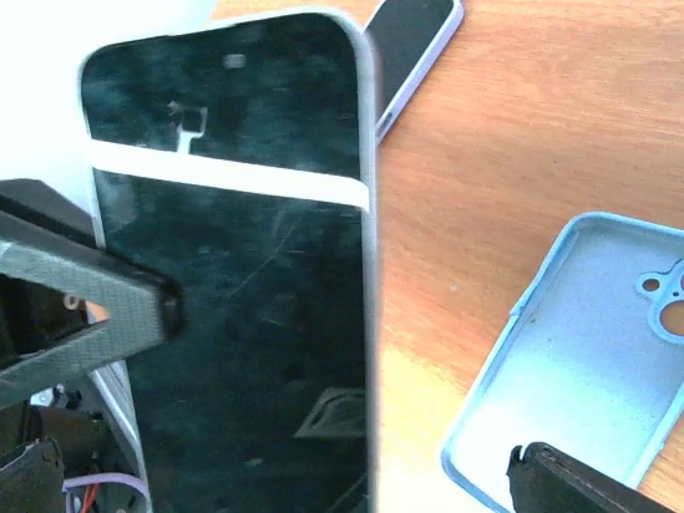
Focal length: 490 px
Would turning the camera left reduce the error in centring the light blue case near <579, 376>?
no

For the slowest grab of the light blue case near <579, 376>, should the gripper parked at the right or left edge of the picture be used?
left

